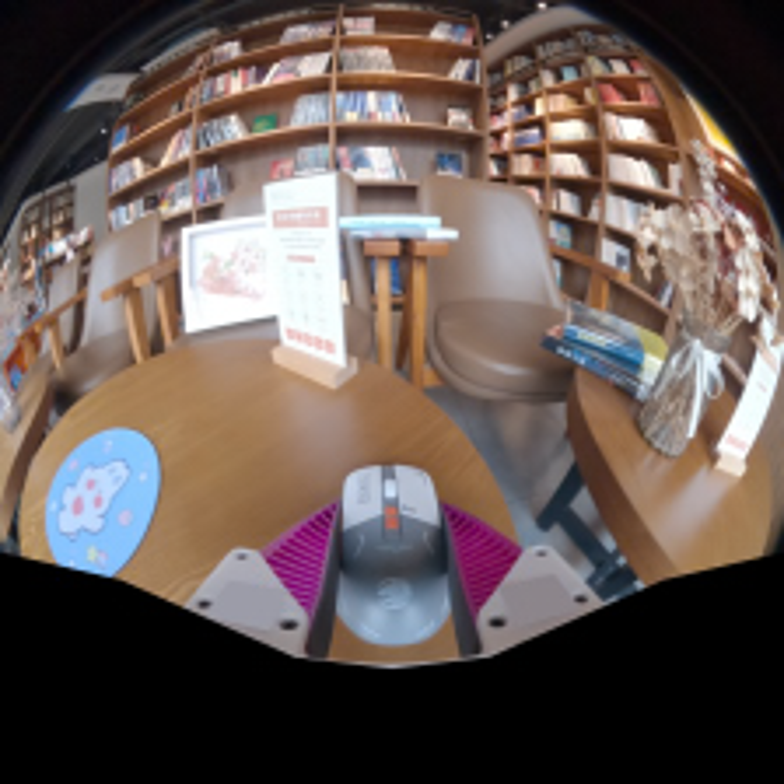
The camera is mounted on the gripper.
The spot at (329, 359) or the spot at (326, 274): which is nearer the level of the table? the spot at (329, 359)
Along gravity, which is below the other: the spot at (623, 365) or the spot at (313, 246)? the spot at (623, 365)
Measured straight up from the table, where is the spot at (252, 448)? 0.0 centimeters
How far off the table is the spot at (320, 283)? 10.6 centimeters
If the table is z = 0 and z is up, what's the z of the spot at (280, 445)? 0.0 centimeters
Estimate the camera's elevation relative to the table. 18.8 centimeters
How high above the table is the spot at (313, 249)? 14.0 centimeters
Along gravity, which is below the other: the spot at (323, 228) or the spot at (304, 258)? the spot at (304, 258)
